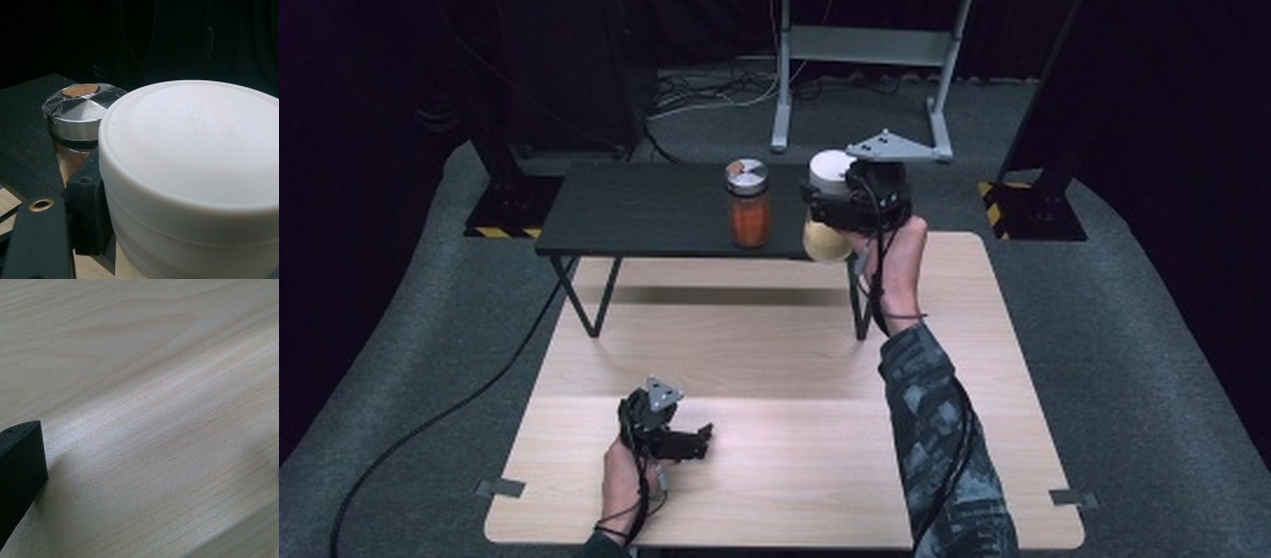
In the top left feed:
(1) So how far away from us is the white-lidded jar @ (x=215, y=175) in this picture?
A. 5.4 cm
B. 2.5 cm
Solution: A. 5.4 cm
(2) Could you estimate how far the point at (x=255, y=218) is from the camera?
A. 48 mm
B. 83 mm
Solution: A. 48 mm
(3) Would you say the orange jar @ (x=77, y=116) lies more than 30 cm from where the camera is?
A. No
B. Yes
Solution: A. No
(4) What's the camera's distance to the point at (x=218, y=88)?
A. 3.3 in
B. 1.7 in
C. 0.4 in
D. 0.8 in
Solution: A. 3.3 in
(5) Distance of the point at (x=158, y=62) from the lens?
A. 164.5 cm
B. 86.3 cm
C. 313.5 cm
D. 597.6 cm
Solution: A. 164.5 cm
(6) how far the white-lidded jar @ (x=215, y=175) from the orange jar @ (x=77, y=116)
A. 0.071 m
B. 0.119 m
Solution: B. 0.119 m
